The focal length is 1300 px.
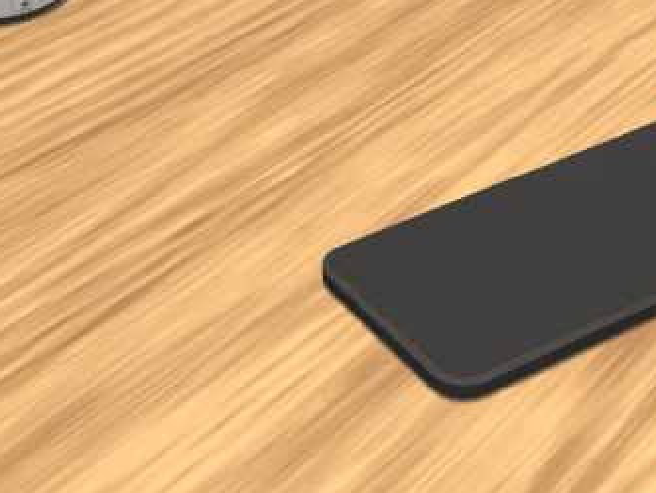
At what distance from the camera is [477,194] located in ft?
1.434

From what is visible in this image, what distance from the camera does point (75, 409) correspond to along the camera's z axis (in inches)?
14.55

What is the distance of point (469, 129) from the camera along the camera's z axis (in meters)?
0.488

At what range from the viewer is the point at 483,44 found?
0.542 m

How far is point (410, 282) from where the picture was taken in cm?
39.9

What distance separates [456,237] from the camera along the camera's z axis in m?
0.417

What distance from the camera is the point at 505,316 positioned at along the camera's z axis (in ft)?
1.259
